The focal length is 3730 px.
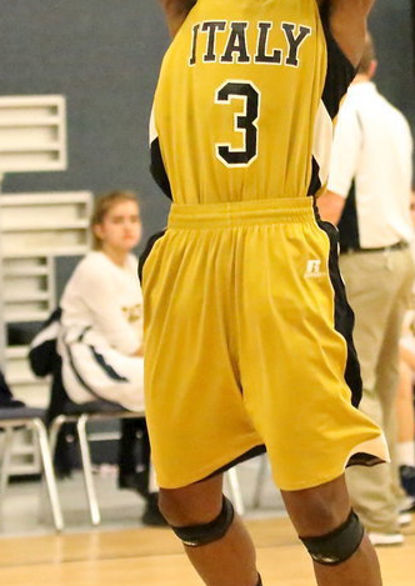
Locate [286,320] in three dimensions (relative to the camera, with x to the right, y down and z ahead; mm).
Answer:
(151, 52, 7106)

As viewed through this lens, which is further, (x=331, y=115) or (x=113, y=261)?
(x=113, y=261)

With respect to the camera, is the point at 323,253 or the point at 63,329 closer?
the point at 323,253

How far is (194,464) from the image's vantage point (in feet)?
24.1

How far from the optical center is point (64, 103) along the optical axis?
19.0 meters

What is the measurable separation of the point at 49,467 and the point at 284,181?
8.36 m

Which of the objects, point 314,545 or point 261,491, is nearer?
point 314,545

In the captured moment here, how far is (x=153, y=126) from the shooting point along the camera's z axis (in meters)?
7.60

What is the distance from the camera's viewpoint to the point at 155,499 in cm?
1568

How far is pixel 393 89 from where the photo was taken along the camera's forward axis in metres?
21.0

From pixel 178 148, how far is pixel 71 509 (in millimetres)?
9593

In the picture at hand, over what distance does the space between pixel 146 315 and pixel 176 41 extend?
0.56m

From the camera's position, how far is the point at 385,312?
13.8m

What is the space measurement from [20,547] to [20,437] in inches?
149

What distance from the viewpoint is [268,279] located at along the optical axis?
716 cm

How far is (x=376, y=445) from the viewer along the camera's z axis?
286 inches

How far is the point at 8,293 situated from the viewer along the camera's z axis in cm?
1824

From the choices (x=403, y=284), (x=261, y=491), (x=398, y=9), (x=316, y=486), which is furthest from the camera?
(x=398, y=9)

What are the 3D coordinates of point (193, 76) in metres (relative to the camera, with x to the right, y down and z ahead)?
(-0.03, -0.43, 7.39)

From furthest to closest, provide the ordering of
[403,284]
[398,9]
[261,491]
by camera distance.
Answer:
[398,9] → [261,491] → [403,284]

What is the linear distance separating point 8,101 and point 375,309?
4899 millimetres

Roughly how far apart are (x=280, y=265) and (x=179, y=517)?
2.03ft

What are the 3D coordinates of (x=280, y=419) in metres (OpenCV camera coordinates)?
(0.14, 0.24, 7.05)
